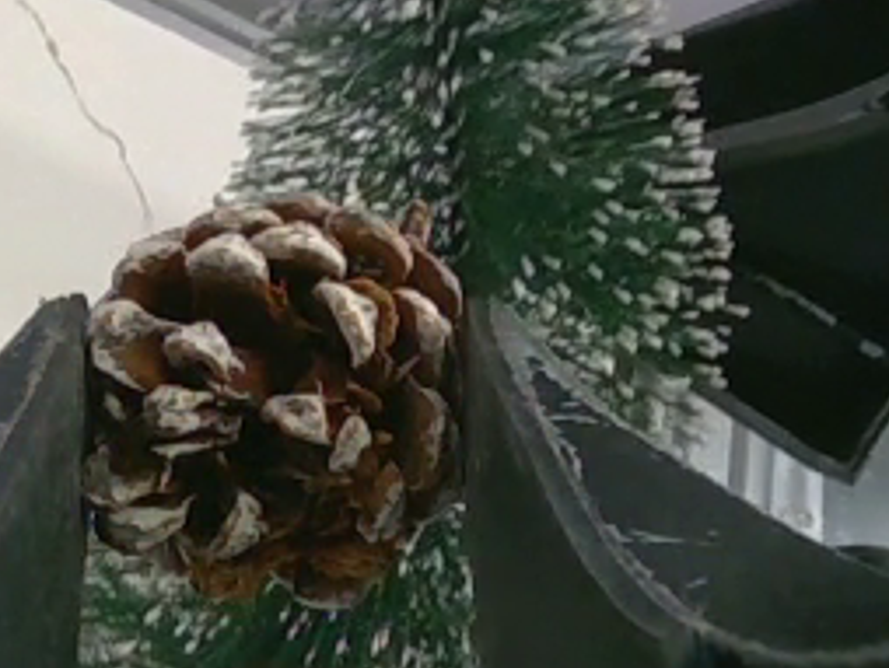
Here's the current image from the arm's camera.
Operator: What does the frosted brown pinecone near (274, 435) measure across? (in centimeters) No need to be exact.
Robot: 3 centimeters or so.
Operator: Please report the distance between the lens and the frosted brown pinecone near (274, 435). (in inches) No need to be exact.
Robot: Roughly 5 inches from the viewpoint.
